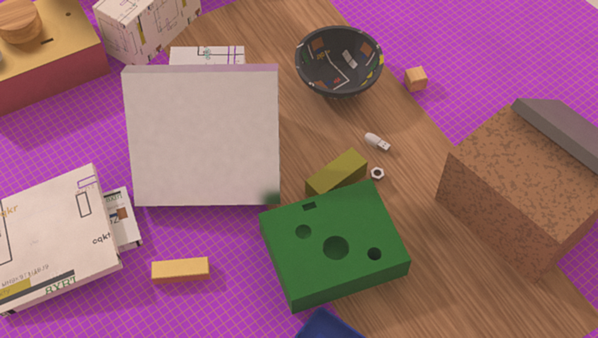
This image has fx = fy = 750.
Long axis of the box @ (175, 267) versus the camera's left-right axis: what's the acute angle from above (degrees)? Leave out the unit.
6
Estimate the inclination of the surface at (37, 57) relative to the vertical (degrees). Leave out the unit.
90
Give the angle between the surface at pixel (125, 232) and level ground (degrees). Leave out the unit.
0
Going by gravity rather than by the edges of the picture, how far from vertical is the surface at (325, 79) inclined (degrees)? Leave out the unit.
90
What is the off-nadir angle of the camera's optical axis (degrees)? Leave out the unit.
33
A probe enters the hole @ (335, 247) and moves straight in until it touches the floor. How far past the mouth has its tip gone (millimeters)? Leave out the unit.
13
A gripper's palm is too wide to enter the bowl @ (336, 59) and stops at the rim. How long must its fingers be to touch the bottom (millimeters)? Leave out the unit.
33
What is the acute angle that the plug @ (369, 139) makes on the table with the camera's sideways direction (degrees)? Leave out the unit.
38
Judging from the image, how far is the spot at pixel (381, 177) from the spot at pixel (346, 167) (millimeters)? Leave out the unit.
43
